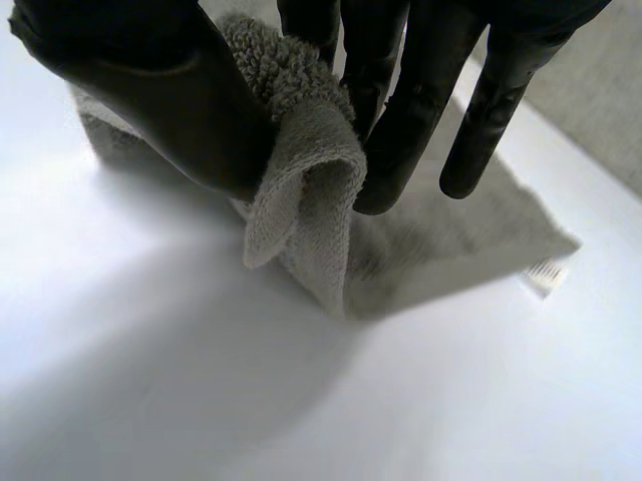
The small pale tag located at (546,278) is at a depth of 27.6 cm.
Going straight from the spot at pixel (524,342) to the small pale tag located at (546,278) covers 7.4 cm.
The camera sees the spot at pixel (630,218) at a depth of 44.3 cm.
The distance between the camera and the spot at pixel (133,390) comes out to 12.7 cm.
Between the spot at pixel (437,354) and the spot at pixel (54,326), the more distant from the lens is the spot at pixel (437,354).
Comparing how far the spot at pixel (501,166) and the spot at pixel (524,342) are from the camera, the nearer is the spot at pixel (524,342).
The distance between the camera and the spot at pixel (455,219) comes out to 27.0 cm.
